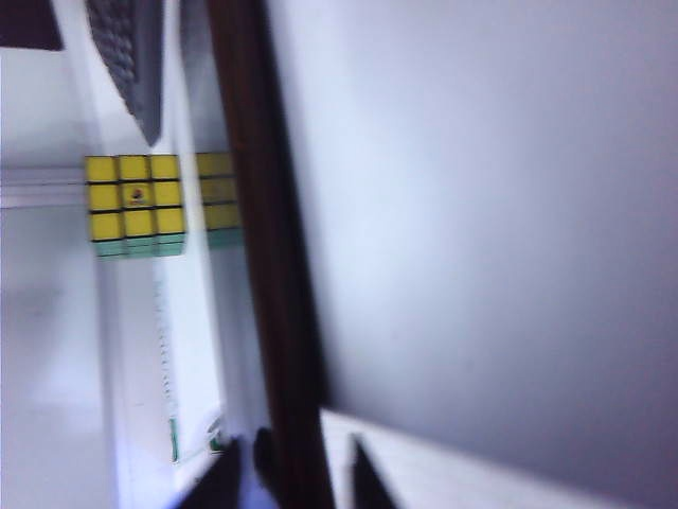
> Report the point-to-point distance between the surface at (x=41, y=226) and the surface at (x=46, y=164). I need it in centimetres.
11.2 centimeters.
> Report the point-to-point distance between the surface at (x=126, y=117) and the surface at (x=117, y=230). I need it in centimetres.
47.9 centimeters.
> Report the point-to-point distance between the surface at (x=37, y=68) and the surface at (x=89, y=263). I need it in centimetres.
37.0 centimeters.
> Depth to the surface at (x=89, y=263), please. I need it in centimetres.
85.9 centimeters.
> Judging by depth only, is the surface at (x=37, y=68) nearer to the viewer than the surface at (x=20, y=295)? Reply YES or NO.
YES.
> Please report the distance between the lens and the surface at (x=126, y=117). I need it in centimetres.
71.3 centimeters.
